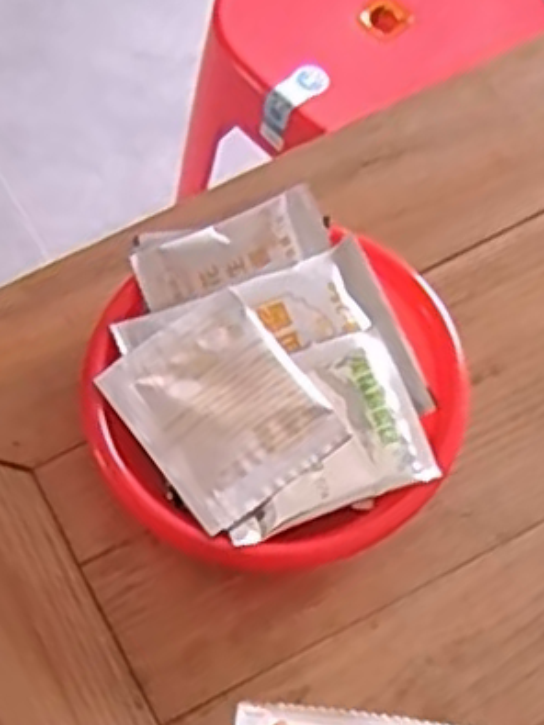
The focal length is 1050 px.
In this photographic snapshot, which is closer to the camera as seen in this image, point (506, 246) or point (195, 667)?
point (195, 667)

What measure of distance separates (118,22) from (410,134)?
1202mm

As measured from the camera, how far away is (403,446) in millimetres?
387

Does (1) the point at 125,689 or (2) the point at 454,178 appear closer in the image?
(1) the point at 125,689

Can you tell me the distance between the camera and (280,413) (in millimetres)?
391

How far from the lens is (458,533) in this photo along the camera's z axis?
0.399 m

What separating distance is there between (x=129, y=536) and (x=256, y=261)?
12.0 cm

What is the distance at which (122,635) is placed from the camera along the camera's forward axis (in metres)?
0.381

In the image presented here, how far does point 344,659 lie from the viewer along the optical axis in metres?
0.377

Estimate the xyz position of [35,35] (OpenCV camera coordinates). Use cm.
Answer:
(-34.7, -47.4, 157.6)

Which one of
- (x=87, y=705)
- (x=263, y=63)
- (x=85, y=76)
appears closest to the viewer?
(x=87, y=705)

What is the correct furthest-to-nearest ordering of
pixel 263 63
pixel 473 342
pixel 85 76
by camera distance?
pixel 85 76 > pixel 263 63 > pixel 473 342

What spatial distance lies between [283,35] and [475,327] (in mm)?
685

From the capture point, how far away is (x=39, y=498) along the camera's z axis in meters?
0.407

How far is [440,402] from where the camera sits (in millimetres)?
405

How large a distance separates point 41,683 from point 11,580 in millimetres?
42

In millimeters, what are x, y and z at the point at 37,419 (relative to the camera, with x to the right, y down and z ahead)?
(-95, 23, 420)

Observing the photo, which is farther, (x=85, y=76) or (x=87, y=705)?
(x=85, y=76)

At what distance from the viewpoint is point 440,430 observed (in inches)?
15.68

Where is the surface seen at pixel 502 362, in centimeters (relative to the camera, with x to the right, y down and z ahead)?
(9.3, 0.1, 43.1)

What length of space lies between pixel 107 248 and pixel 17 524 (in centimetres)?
12.7

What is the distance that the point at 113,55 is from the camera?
1561mm

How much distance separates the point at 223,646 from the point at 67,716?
0.203 ft
